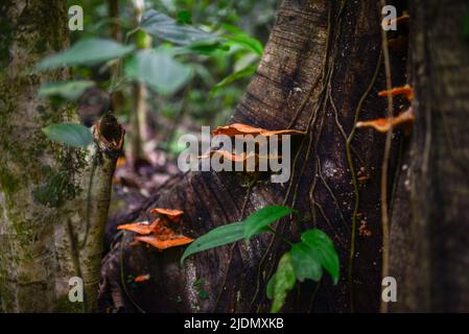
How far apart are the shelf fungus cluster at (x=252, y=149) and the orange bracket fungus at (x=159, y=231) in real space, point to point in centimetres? Approximately 12.4 centimetres.
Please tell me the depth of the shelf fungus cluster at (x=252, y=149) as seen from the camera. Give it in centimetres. Approximately 56.8 centimetres.
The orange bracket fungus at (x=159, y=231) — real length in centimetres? Approximately 7.3 centimetres.
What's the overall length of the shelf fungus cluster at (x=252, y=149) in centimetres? Approximately 8.2 centimetres.
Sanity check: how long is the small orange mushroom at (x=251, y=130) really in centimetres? Approximately 7.7 centimetres.
